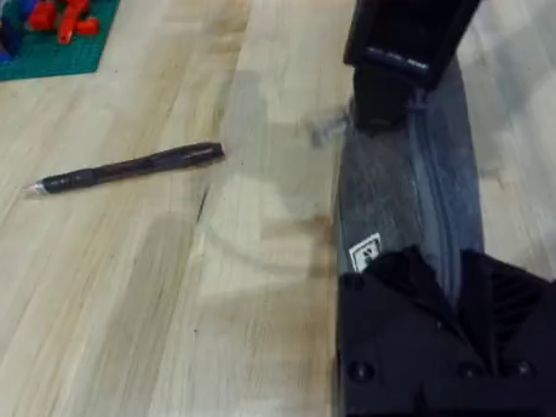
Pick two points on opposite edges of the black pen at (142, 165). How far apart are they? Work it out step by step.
Actual span ≈ 14.9 cm
Opposite edges: (23, 189), (222, 149)
Span in pixels = √((222 - 23)² + (189 - 149)²) = 203 px
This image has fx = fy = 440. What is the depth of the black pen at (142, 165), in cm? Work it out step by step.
Distance from the camera = focal length · actual span / span in pixels = 440 · 14.9 / 203 = 32.3 cm
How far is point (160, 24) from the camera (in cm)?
45.0
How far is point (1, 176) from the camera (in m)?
0.333
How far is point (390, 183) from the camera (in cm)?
21.7
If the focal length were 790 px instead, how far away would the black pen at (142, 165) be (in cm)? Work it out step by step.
Distance from the camera = focal length · actual span / span in pixels = 790 · 14.9 / 203 = 58.0 cm
